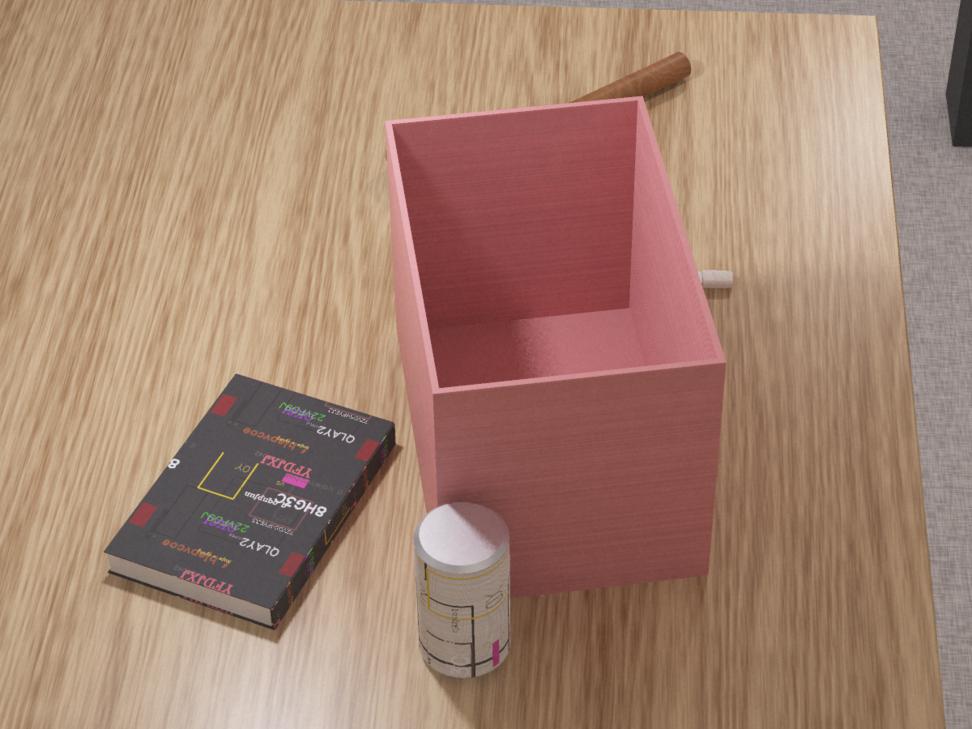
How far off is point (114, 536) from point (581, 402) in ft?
1.269

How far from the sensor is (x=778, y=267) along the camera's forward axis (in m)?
1.924

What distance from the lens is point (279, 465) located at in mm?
1731

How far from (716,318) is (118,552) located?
54.0cm

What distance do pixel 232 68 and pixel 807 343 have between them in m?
0.636

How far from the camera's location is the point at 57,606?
166.4 centimetres

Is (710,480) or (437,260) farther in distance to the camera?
(437,260)

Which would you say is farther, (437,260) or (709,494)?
(437,260)

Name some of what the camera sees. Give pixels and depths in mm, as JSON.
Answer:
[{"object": "plug", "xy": [716, 279], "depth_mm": 1901}, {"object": "can", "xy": [462, 589], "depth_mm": 1537}]

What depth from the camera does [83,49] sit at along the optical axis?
2.164m

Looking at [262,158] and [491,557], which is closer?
[491,557]

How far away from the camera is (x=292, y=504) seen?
1702 mm

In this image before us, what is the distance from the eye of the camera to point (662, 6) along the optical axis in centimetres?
372.3

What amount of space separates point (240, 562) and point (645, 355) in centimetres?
38.5

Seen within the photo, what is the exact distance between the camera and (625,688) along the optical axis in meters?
1.602

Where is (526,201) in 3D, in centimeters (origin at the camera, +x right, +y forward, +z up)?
(3.2, 178.9, 13.0)

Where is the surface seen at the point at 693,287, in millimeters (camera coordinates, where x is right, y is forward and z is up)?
(146, 1587, 54)

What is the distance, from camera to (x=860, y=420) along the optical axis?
5.876 feet
